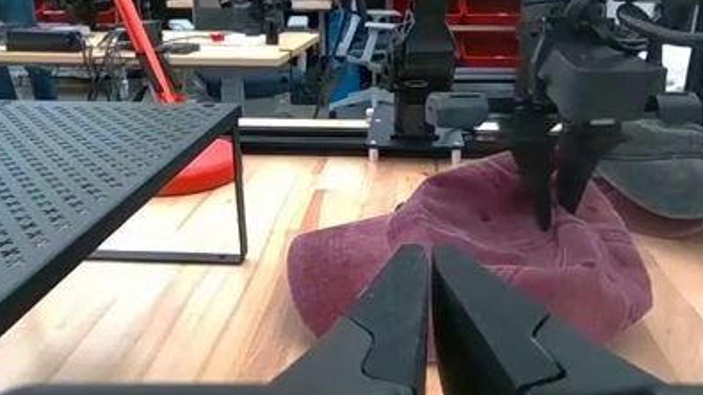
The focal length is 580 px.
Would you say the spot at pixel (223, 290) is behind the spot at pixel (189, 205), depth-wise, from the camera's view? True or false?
false
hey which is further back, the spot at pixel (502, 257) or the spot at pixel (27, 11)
The farther one is the spot at pixel (27, 11).
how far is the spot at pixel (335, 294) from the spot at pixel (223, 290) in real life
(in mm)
Somewhere around 120mm.
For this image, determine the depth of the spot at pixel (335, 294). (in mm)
386mm, roughly.
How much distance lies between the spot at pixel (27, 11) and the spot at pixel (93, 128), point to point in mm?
~2720mm
